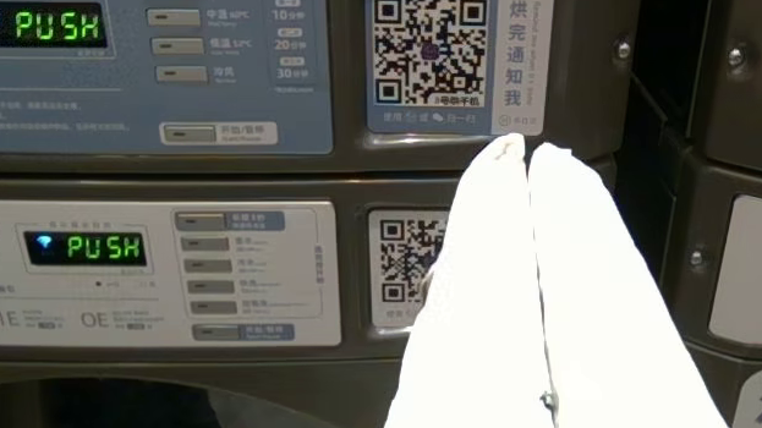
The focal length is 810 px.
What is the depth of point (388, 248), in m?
0.49
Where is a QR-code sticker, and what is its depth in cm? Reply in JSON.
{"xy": [406, 230], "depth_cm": 49.0}
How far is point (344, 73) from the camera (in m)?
0.44
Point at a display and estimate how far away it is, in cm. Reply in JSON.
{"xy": [9, 26], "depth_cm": 41.7}
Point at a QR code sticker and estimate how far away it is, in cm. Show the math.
Position in the image: (428, 28)
Edges: (373, 51), (488, 51)
Size in the image = 488 - 373 = 115 px
True size: about 6.2 cm
Distance = focal length * true size / size in the image = 810 * 6.2 / 115 = 43.7 cm
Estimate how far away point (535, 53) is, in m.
0.44
